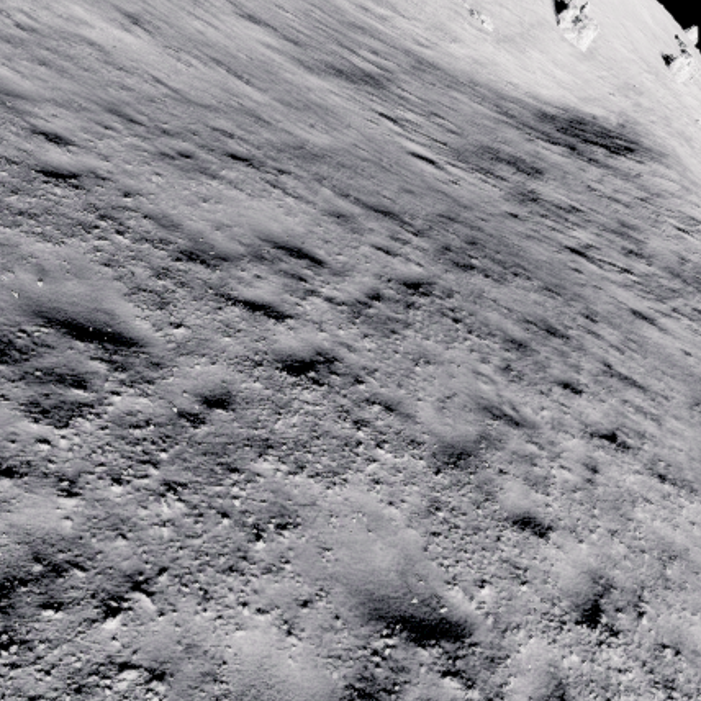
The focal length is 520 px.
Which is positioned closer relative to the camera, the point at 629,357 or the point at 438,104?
the point at 629,357

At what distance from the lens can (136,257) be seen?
6.23 m

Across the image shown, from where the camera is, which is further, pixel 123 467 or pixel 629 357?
pixel 629 357

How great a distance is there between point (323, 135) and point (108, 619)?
13385mm

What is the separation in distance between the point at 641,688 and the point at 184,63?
1444 centimetres

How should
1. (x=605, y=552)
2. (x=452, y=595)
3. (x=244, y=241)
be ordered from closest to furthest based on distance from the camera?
(x=452, y=595)
(x=605, y=552)
(x=244, y=241)

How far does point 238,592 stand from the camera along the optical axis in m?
3.67

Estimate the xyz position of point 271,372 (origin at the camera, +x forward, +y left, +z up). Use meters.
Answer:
(5.87, 0.92, -0.27)

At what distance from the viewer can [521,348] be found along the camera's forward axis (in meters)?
10.0

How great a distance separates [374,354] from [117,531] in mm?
4453

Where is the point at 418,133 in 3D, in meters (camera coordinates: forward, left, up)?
(20.24, -2.23, 7.57)

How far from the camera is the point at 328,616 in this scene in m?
3.93

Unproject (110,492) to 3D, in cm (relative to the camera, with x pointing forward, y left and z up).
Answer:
(374, 186, -110)

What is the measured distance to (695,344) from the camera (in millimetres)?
16036

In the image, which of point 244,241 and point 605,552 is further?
point 244,241

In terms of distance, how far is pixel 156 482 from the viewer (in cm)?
402

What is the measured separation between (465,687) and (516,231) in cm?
1386

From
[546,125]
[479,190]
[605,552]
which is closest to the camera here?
[605,552]

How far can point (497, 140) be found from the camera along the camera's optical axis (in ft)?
89.7

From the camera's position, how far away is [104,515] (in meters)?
3.57

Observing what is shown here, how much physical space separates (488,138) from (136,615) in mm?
27129

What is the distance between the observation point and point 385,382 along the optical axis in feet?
22.7

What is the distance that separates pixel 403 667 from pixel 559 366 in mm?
7443
